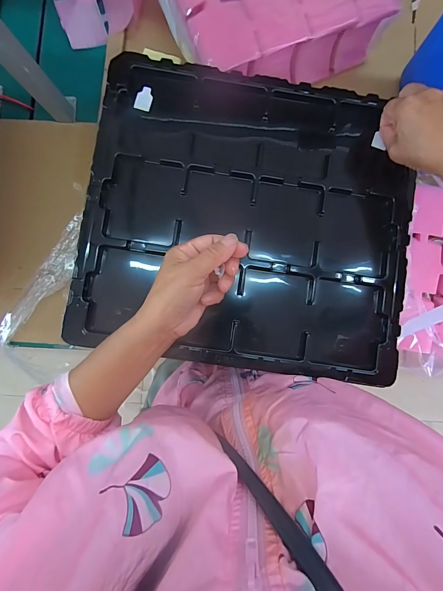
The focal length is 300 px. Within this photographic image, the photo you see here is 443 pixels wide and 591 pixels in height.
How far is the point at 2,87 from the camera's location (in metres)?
0.57

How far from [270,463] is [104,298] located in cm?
24.5

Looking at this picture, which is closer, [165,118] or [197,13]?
[165,118]

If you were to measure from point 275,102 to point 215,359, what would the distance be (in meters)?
0.31

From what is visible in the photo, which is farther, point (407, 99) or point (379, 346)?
point (379, 346)

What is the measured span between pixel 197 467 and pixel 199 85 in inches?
15.15

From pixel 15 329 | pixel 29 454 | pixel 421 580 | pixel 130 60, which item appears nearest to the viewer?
pixel 421 580

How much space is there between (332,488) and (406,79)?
2.260 ft

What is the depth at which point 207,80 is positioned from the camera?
335mm

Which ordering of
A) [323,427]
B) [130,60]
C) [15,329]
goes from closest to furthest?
[323,427] < [130,60] < [15,329]

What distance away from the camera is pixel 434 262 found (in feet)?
1.71

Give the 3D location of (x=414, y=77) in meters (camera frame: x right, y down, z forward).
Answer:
(0.356, -0.404, 0.519)

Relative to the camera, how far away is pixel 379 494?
186 mm

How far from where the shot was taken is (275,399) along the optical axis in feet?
0.94

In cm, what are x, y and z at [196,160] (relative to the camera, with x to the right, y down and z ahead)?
(-3.0, -16.1, 34.8)

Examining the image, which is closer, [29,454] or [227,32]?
[29,454]

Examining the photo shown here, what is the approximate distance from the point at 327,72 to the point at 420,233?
0.35 metres

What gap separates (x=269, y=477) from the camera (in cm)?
23.2

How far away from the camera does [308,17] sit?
421 mm

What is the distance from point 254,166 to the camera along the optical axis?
359 mm

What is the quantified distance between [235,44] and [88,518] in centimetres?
56.3

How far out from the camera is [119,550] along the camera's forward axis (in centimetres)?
16.9

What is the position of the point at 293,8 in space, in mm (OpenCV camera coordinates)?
(108, -429, 419)
